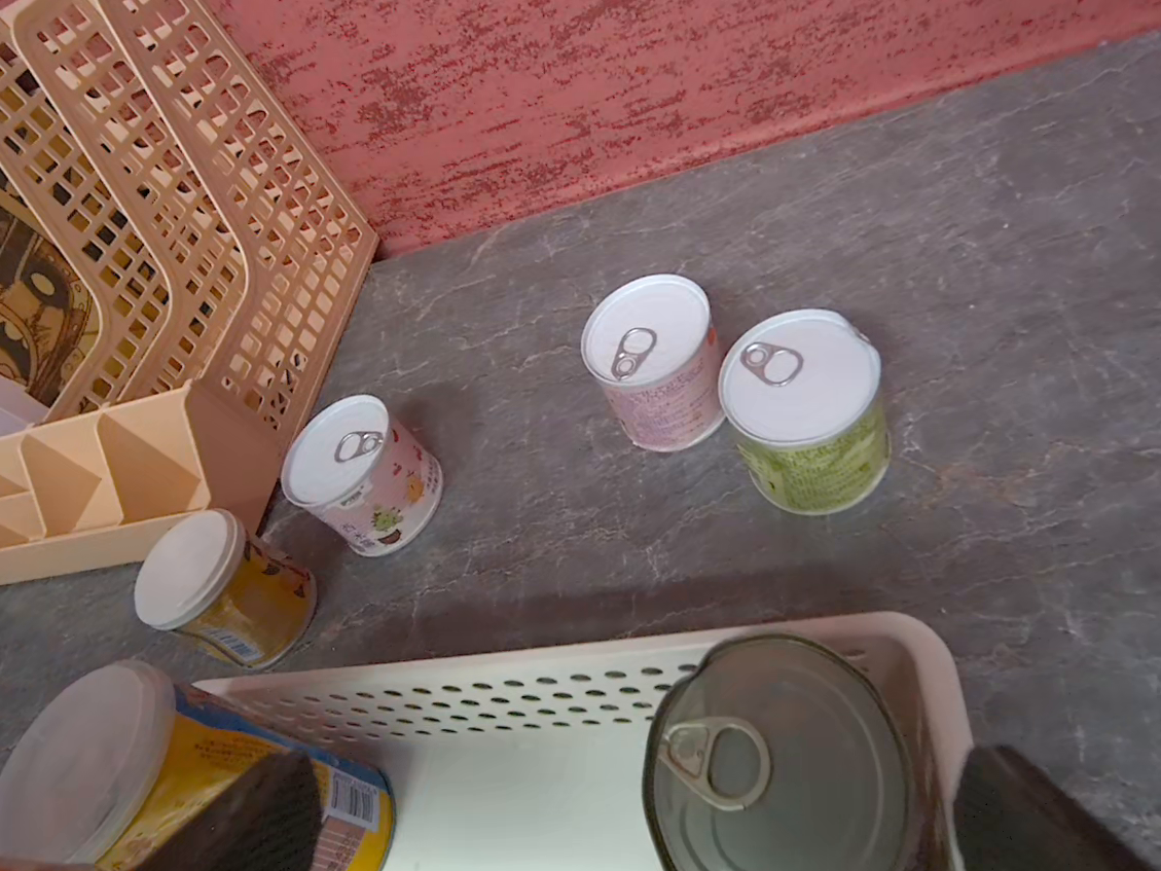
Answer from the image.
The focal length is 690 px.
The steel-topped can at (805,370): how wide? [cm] 6.7
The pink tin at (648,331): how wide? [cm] 6.7
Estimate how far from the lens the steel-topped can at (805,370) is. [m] 0.329
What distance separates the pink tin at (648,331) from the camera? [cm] 38.4
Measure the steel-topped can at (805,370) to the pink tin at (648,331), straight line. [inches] 3.7
